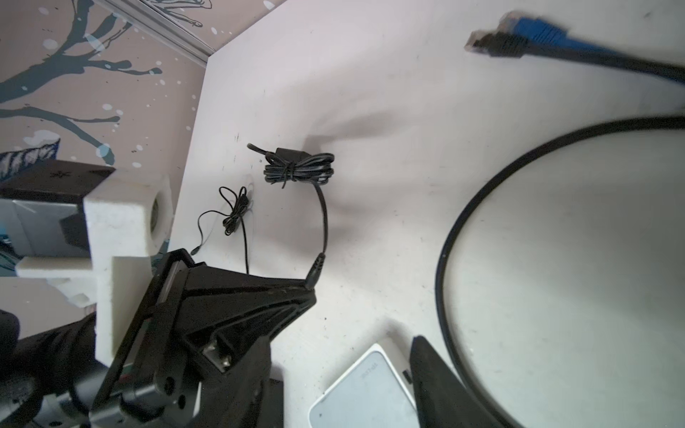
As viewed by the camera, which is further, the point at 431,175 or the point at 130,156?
the point at 130,156

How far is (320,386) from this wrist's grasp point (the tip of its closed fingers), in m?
0.184

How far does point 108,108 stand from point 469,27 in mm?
688

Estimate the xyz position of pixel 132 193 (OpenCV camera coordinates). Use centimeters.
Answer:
(-8.5, -0.7, 9.8)

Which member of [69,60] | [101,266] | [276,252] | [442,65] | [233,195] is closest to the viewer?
[101,266]

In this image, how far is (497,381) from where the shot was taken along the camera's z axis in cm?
15.4

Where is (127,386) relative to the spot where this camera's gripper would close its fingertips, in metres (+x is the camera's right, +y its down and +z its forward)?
(-0.095, 0.024, 0.013)

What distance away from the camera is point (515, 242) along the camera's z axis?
15.9 cm

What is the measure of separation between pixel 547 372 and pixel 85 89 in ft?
2.614

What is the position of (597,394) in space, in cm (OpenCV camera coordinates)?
(13.6, 9.2, 12.7)

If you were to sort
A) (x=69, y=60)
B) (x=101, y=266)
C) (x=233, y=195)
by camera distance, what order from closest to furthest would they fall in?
(x=101, y=266) < (x=233, y=195) < (x=69, y=60)

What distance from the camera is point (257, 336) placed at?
0.169 metres

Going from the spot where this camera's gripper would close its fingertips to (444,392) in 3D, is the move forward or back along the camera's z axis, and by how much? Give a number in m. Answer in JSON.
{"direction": "back", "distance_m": 0.028}

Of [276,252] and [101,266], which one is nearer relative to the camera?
[101,266]

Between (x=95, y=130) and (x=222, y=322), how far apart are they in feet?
2.022

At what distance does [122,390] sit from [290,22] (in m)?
0.447

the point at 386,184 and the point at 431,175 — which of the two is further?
the point at 386,184

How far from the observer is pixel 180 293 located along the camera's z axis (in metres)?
0.144

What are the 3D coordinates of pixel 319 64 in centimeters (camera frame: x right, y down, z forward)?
(-2.9, -18.1, 31.9)

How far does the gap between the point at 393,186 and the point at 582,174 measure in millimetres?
124

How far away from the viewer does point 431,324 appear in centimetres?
18.4

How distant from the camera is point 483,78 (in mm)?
188

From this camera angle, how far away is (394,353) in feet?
0.613

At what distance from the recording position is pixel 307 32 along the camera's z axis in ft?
1.141

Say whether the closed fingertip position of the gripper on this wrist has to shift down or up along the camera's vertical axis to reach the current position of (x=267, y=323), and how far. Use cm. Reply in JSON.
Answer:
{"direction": "down", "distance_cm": 2.4}

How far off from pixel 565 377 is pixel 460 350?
2.15 inches

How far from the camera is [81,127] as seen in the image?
1.603 ft
